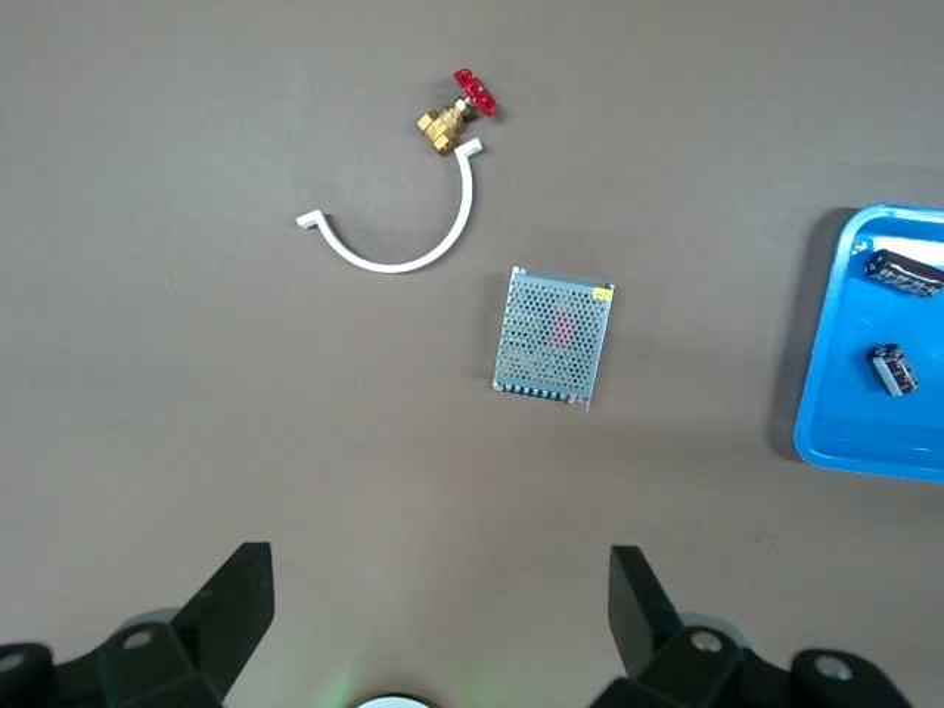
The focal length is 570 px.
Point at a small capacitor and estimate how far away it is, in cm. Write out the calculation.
Position in the image: (890, 362)
Endpoints: (879, 346), (907, 392)
Size in pixels = sqrt((907 - 879)**2 + (392 - 346)**2) = 54 px
Actual size ~ 5.4 cm
Depth = focal length * actual size / size in pixels = 570 * 5.4 / 54 = 57.0 cm
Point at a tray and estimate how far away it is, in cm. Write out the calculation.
Position in the image: (853, 428)
Endpoints: (869, 207), (869, 472)
Size in pixels = 472 - 207 = 265 px
Actual size ~ 26.4 cm
Depth = focal length * actual size / size in pixels = 570 * 26.4 / 265 = 56.8 cm
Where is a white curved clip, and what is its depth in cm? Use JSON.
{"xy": [313, 220], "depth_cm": 56.9}
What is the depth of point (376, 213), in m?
0.586
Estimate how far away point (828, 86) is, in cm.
54.3
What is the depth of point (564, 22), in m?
0.544
